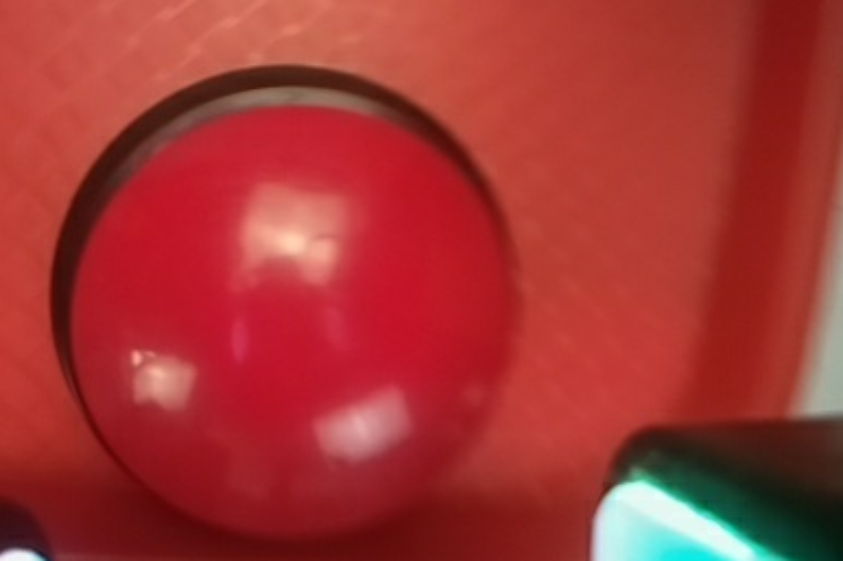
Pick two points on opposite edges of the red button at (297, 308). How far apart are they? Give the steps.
Physical size ≈ 7.7 cm
Edge pixels: (110, 146), (459, 450)
Size in the image = √((459 - 110)² + (450 - 146)²) = 463 px
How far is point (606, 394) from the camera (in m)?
0.159
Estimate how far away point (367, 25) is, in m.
0.140
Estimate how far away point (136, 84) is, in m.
0.135
